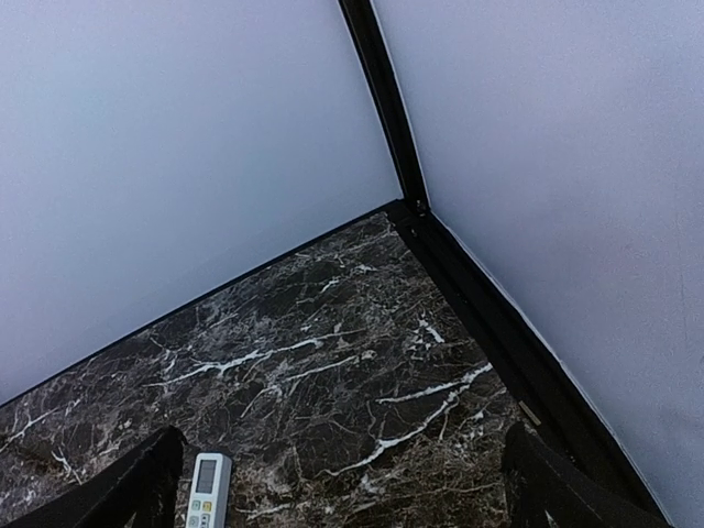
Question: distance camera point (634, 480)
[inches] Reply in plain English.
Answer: I'd say 8.5 inches.

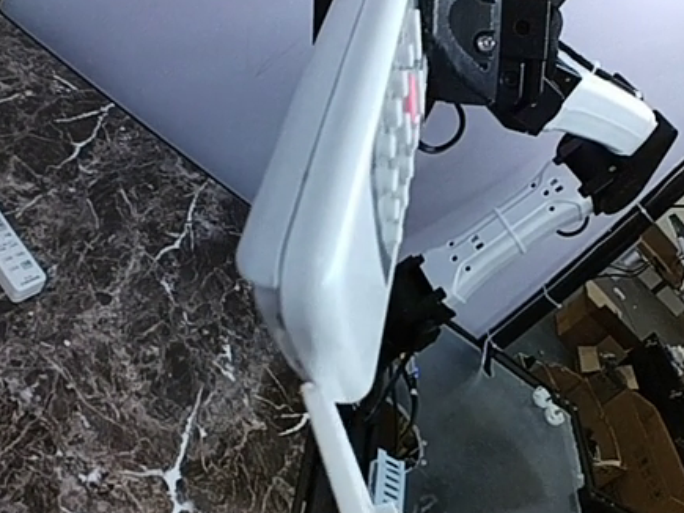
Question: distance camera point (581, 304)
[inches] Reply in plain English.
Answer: I'd say 136.2 inches.

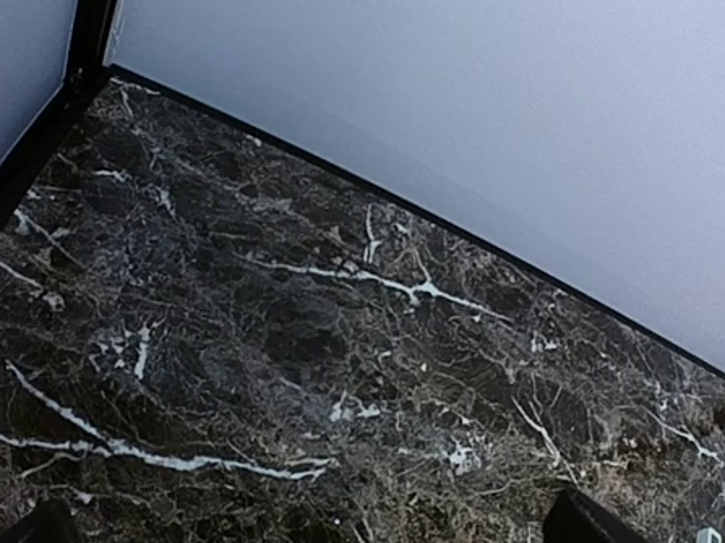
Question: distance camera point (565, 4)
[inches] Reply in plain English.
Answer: I'd say 16.2 inches.

